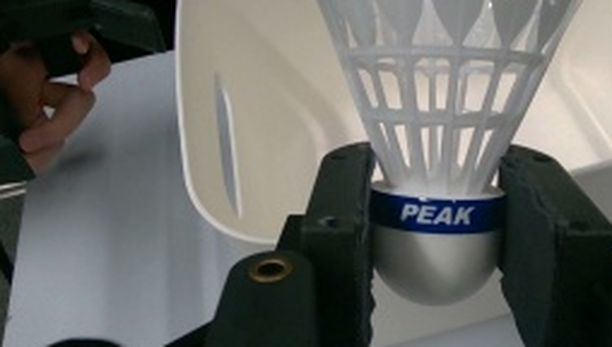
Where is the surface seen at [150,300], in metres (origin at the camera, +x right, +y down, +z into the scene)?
(-0.089, 0.073, 0.326)

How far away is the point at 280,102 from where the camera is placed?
0.337m

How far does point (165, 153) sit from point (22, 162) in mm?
157

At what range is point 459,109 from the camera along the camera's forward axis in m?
0.069

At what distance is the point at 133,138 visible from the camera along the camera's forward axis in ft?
1.310

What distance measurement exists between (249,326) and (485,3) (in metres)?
0.047

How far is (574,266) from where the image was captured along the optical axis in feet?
0.211

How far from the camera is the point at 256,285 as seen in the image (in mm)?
63

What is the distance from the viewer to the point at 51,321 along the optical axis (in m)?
0.331

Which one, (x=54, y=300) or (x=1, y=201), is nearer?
(x=54, y=300)

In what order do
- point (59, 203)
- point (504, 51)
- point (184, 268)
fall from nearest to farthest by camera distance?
point (504, 51) → point (184, 268) → point (59, 203)

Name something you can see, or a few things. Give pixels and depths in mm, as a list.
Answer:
- white plastic shuttlecock [439,63]: 67 mm

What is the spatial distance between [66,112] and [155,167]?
68mm

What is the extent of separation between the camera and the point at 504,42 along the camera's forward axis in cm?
6.3

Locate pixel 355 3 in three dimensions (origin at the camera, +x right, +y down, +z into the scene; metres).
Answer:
(0.007, -0.022, 0.067)

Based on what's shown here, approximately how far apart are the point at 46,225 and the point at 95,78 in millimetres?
107

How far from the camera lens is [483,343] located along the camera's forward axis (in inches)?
10.64

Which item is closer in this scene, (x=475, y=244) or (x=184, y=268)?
(x=475, y=244)
